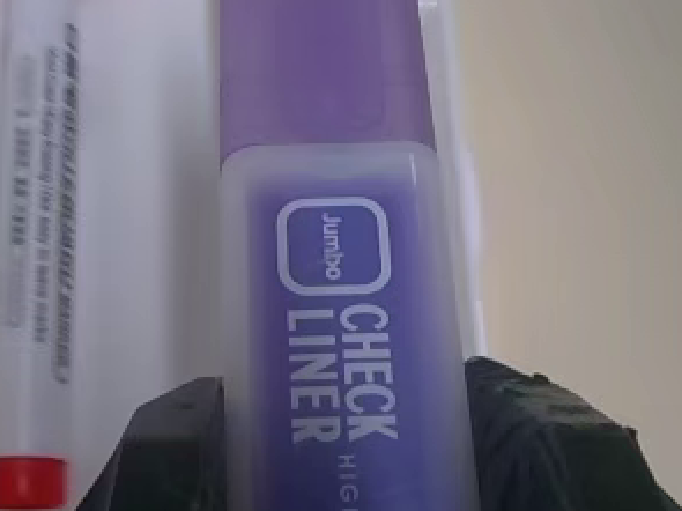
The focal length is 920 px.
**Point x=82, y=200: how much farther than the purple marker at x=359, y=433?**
7.9 cm.

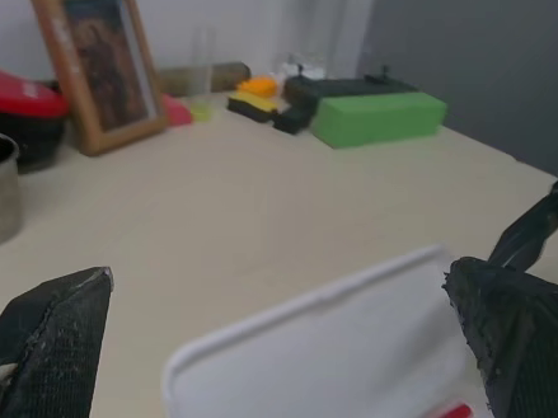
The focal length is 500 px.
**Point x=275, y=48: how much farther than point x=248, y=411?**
68.7 cm.

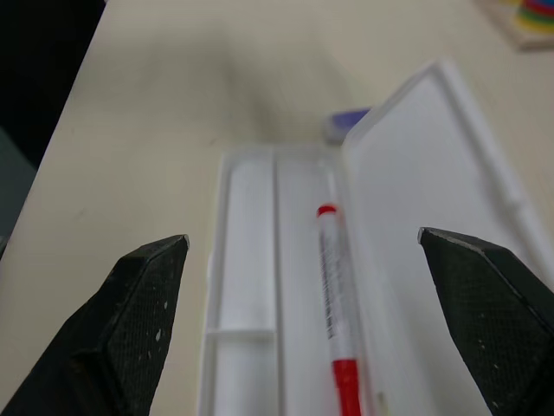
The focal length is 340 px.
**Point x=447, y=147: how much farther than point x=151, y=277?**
9.5 cm.

